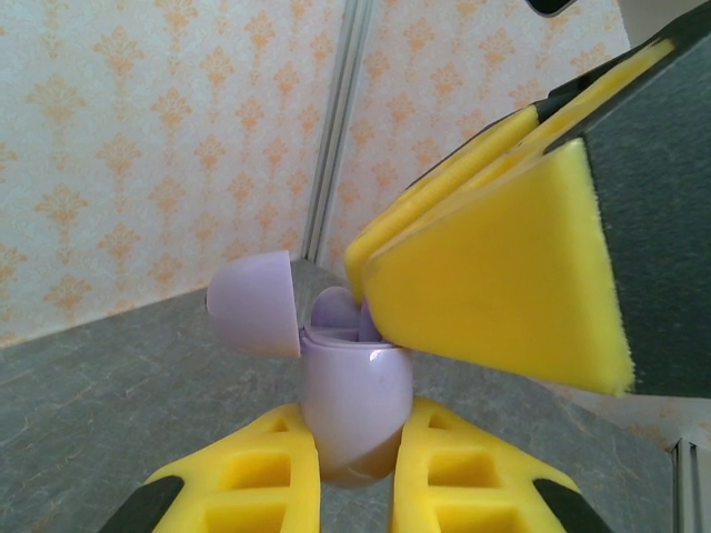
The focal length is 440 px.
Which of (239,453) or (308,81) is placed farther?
(308,81)

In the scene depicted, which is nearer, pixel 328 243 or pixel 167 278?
pixel 167 278

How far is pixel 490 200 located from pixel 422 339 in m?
0.03

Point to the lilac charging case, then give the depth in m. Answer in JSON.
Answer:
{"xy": [358, 402], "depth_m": 0.072}

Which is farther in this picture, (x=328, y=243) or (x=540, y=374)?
(x=328, y=243)

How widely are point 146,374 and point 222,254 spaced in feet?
0.95

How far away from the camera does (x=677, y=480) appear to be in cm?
56.0

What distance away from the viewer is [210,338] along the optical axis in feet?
2.04

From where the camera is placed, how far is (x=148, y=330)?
0.61 m

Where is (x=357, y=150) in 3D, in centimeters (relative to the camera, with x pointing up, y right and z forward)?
(23.1, 1.4, 86.2)

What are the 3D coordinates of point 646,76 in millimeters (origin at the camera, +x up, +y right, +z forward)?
(25, 38, 56)

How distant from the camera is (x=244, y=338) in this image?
0.253 ft

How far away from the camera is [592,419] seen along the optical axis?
25.12 inches

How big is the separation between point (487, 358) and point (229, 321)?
1.73 inches

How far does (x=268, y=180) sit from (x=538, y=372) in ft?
2.56

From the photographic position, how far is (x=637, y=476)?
549 mm

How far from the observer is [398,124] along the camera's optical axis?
0.80 meters

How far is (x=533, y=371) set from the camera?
0.211 ft
